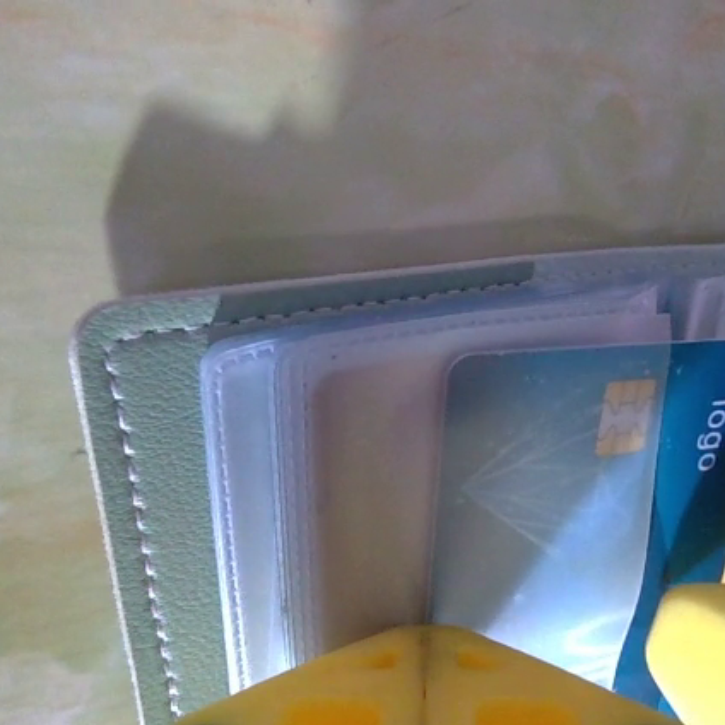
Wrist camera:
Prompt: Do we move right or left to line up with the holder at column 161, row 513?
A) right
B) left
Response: B

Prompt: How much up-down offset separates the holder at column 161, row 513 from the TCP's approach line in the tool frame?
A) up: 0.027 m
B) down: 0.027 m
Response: A

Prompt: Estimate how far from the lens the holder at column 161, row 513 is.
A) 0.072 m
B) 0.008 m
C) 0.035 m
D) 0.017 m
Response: A

